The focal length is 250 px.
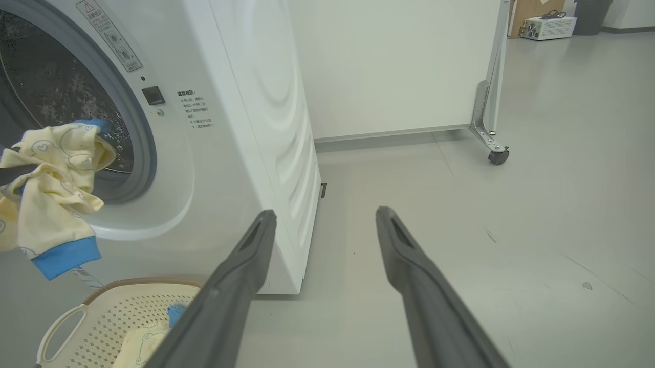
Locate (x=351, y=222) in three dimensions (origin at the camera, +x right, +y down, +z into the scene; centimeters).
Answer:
(7.2, 11.1, 74.4)

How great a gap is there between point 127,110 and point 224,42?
15.9cm

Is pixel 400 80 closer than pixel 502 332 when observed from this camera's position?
No

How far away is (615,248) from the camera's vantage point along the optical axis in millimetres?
551

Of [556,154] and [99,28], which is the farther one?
[556,154]

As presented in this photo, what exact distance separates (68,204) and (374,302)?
1.769 ft

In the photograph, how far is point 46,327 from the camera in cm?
60.5

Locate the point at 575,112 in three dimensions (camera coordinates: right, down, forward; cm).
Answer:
(106.4, -31.1, 105.7)

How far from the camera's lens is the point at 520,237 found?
24.38 inches

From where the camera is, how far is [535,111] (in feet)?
3.669

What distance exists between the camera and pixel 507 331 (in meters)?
0.464

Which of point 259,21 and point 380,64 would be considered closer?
point 259,21

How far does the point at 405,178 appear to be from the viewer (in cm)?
87.6

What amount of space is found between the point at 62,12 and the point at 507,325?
80.5cm

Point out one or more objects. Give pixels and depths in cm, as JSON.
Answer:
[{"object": "caster", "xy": [498, 156], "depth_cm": 84.2}, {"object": "held garment", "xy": [46, 173], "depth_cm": 29.7}]

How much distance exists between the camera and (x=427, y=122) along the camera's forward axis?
97.2cm

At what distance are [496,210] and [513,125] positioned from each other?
0.565m

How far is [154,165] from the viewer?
0.387 meters
